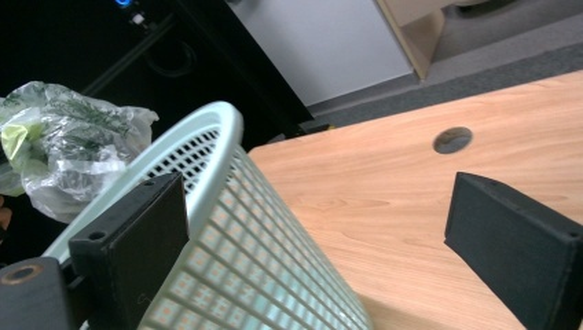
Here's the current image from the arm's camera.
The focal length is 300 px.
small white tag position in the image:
No small white tag visible.
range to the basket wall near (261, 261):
0.174 m.
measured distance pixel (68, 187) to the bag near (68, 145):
0.052 m.
